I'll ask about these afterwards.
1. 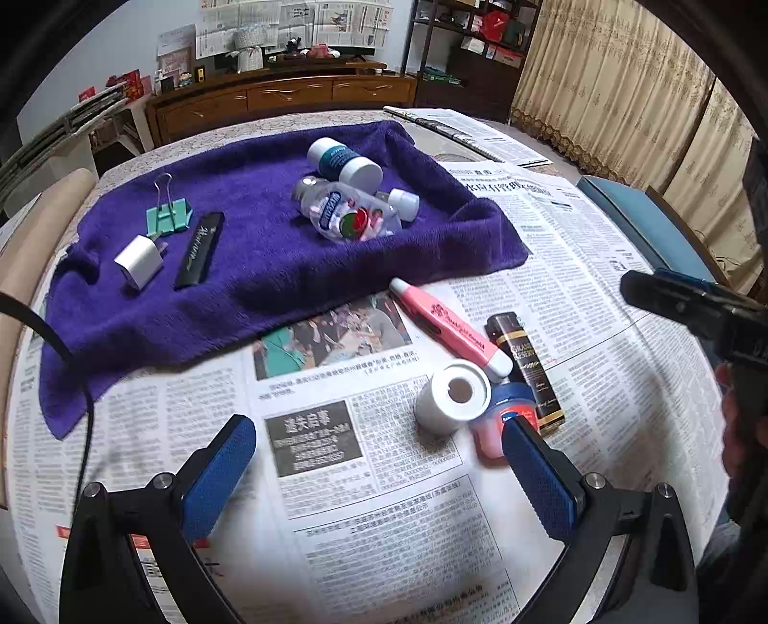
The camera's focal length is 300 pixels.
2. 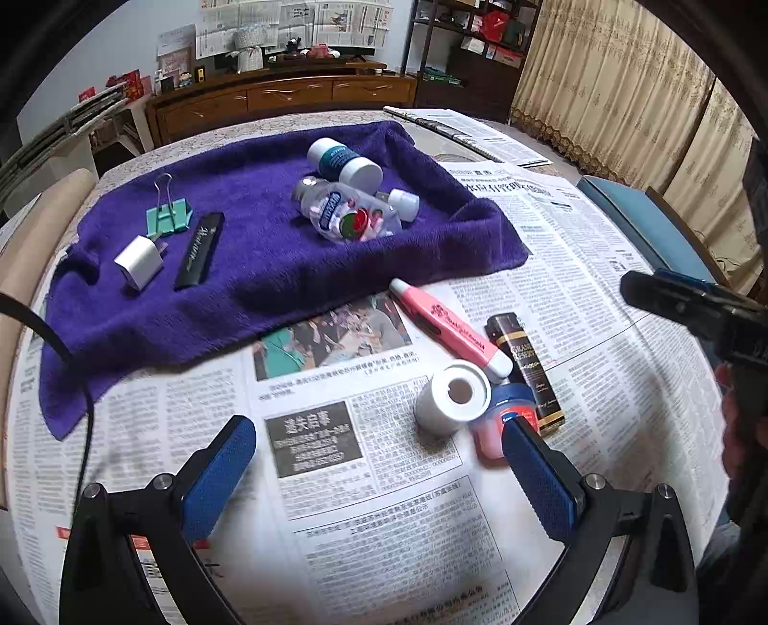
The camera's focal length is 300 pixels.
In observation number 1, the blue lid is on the right.
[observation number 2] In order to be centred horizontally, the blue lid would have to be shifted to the left.
